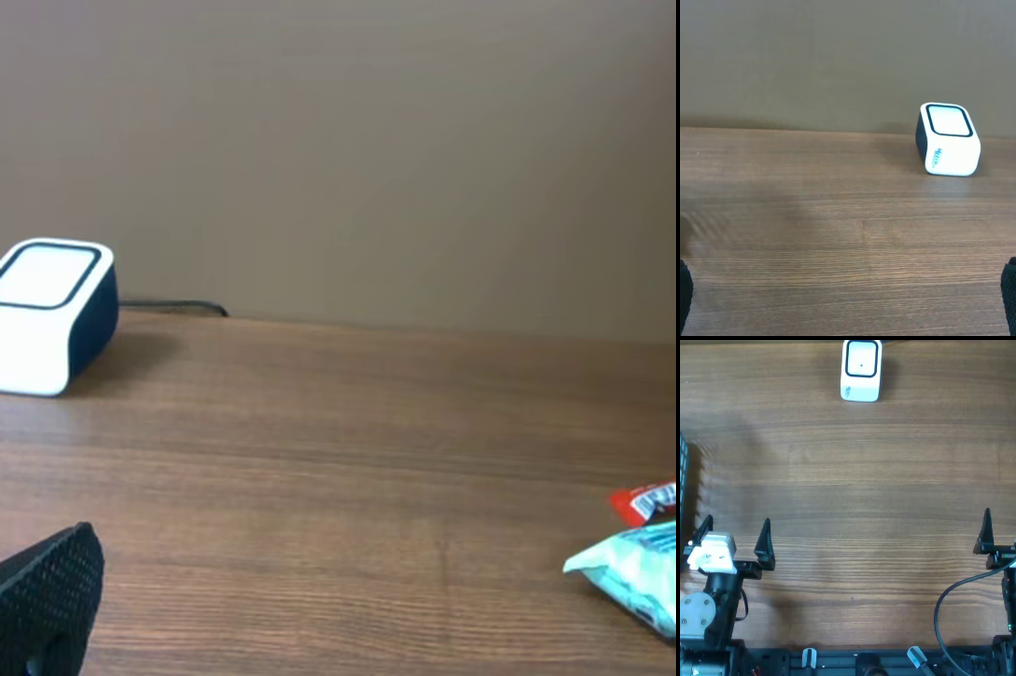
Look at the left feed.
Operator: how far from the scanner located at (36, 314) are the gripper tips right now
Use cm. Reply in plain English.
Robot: Straight-line range from the fingertips to the scanner located at (36, 314): 44.2cm.
